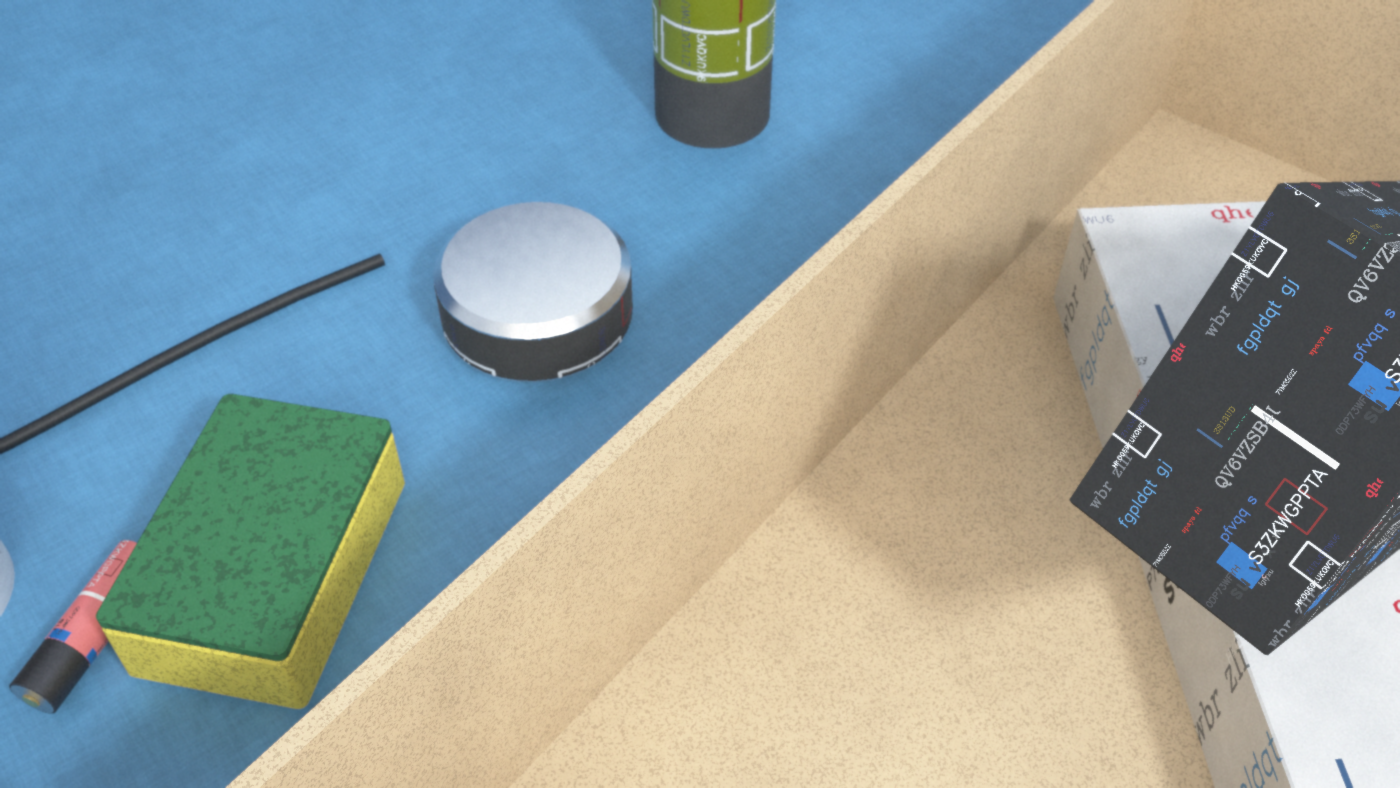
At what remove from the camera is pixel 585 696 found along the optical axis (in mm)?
488

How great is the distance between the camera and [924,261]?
0.551 meters

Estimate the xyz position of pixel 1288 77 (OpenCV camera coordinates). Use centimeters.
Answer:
(28.2, -15.2, 66.9)

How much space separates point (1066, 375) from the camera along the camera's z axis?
0.600 m

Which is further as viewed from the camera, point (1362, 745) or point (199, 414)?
point (199, 414)

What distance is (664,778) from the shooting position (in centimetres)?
47.6

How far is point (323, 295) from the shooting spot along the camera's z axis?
0.635 m

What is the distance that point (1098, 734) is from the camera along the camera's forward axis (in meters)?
0.488

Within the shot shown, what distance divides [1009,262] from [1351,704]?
26.8 cm

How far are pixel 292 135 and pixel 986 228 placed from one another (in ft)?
1.168

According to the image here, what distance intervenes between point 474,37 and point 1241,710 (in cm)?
53.0

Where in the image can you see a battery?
(70, 642)

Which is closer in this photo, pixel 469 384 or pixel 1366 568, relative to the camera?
pixel 1366 568

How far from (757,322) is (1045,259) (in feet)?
0.794

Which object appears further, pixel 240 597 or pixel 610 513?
pixel 240 597

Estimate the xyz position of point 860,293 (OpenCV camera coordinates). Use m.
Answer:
(0.059, -0.037, 0.512)

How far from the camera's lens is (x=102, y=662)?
50.8 cm

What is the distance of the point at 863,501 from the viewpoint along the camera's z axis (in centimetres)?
55.5
